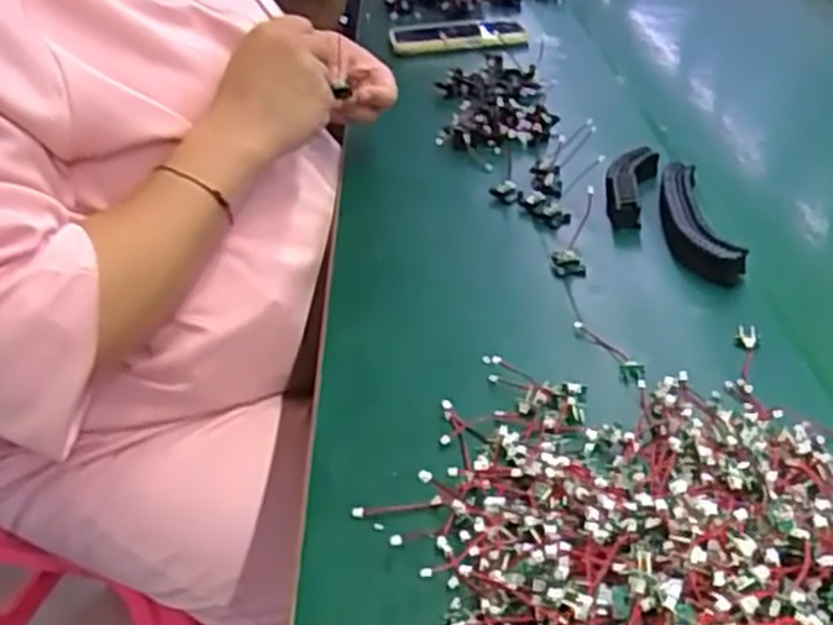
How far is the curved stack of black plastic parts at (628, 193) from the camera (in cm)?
70.5
